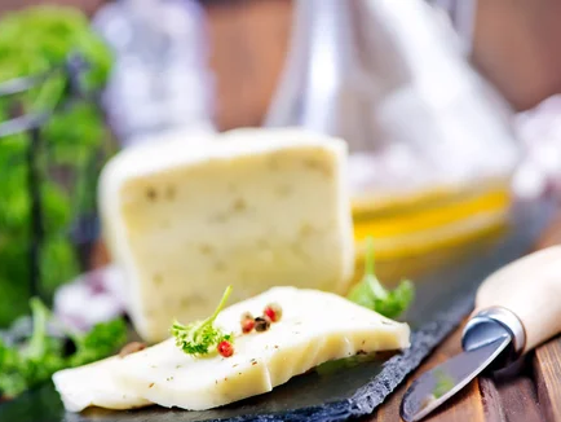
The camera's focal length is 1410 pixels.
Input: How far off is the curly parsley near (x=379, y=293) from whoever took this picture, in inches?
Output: 18.5in or so.
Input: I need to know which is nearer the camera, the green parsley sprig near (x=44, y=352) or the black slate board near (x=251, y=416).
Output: The black slate board.
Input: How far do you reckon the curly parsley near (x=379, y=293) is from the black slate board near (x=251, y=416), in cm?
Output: Best guess: 9.0cm.
